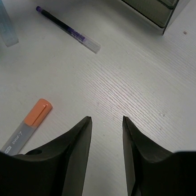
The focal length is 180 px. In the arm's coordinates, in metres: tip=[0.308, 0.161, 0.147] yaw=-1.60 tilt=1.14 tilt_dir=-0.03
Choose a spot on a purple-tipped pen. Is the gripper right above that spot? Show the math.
Purple-tipped pen: at (67, 29)
Where the gripper would land: (109, 133)
Offset right in the picture ~ -0.079 m
Offset up in the picture ~ 0.182 m
Picture right, in the arm's axes = (cos(yaw), sin(yaw)) = (cos(-1.60), sin(-1.60)) = (-0.029, -1.000)
Picture up, in the arm's axes = (-sin(yaw), cos(yaw)) = (1.000, -0.029)
Move = offset right * picture right + offset up * picture up = -0.079 * (-0.029, -1.000) + 0.182 * (1.000, -0.029) = (0.184, 0.074) m
New position = tip + move = (0.308, 0.161) + (0.184, 0.074) = (0.492, 0.235) m
Length of the move = sqrt(0.184**2 + 0.074**2) = 0.198 m
Lined up (within 0.02 m)? 0.198 >= 0.02, so no
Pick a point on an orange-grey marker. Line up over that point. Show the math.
Orange-grey marker: at (26, 128)
Where the gripper would land: (109, 133)
Offset right in the picture ~ -0.127 m
Offset up in the picture ~ 0.005 m
Picture right, in the arm's axes = (cos(yaw), sin(yaw)) = (cos(-1.60), sin(-1.60)) = (-0.029, -1.000)
Picture up, in the arm's axes = (-sin(yaw), cos(yaw)) = (1.000, -0.029)
Move = offset right * picture right + offset up * picture up = -0.127 * (-0.029, -1.000) + 0.005 * (1.000, -0.029) = (0.009, 0.127) m
New position = tip + move = (0.308, 0.161) + (0.009, 0.127) = (0.317, 0.288) m
Length of the move = sqrt(0.009**2 + 0.127**2) = 0.127 m
Lined up before moving (within 0.02 m)? 0.127 >= 0.02, so no
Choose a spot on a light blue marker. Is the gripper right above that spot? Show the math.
Light blue marker: at (1, 18)
Where the gripper would land: (109, 133)
Offset right in the picture ~ -0.201 m
Offset up in the picture ~ 0.203 m
Picture right, in the arm's axes = (cos(yaw), sin(yaw)) = (cos(-1.60), sin(-1.60)) = (-0.029, -1.000)
Picture up, in the arm's axes = (-sin(yaw), cos(yaw)) = (1.000, -0.029)
Move = offset right * picture right + offset up * picture up = -0.201 * (-0.029, -1.000) + 0.203 * (1.000, -0.029) = (0.209, 0.195) m
New position = tip + move = (0.308, 0.161) + (0.209, 0.195) = (0.517, 0.356) m
Length of the move = sqrt(0.209**2 + 0.195**2) = 0.286 m
Lined up (within 0.02 m)? 0.286 >= 0.02, so no
